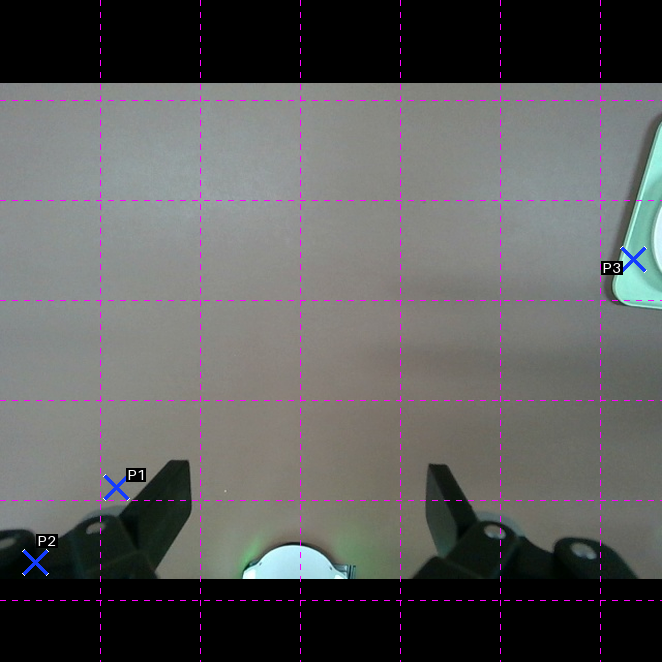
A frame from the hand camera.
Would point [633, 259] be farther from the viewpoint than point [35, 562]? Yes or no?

yes

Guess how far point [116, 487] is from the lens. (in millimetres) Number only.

681

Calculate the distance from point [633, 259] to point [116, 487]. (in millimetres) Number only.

891

